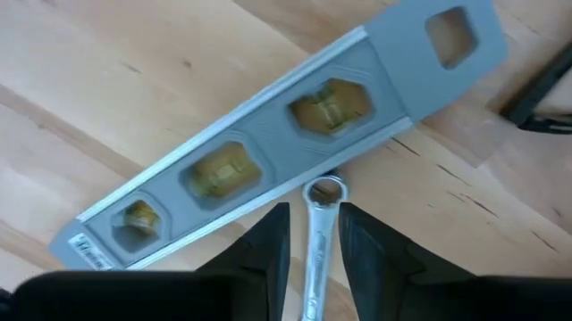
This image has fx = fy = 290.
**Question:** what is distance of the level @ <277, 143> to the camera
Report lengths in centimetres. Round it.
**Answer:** 11 cm.

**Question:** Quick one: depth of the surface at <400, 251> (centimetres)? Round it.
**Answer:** 7 cm.

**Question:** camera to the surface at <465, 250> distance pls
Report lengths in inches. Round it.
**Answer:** 5 in.

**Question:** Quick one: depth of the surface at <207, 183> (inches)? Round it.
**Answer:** 5 in.

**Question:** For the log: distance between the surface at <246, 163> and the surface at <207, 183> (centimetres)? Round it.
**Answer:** 2 cm.

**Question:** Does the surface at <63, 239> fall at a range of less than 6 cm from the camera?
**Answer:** No.

